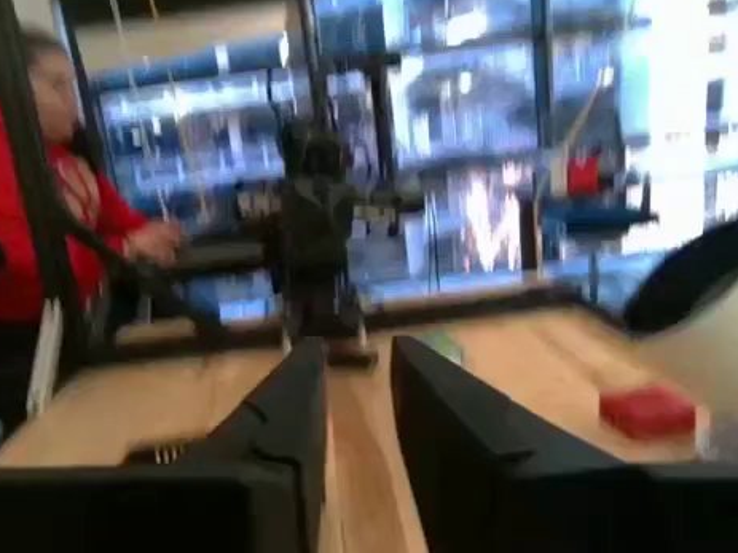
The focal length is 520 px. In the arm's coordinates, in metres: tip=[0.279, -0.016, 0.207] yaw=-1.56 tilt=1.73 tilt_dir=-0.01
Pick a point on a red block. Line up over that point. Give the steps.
Red block: at (649, 411)
Spot straight below the gripper: below the image
Gap right in the image ≈ 0.234 m
Gap up in the image ≈ 0.281 m
Image right, in the arm's axes = (cos(yaw), sin(yaw)) = (cos(-1.56), sin(-1.56)) = (0.011, -1.000)
Image up, in the arm's axes = (-sin(yaw), cos(yaw)) = (1.000, 0.011)
Move = gap right * image right + gap up * image up = 0.234 * (0.011, -1.000) + 0.281 * (1.000, 0.011) = (0.284, -0.231) m
New position = tip + move = (0.279, -0.016) + (0.284, -0.231) = (0.563, -0.247) m
Distance to move = sqrt(0.284^2 + (-0.231)^2) = 0.366 m
Lined up before moving (within 0.02 m)? 0.366 >= 0.02, so no
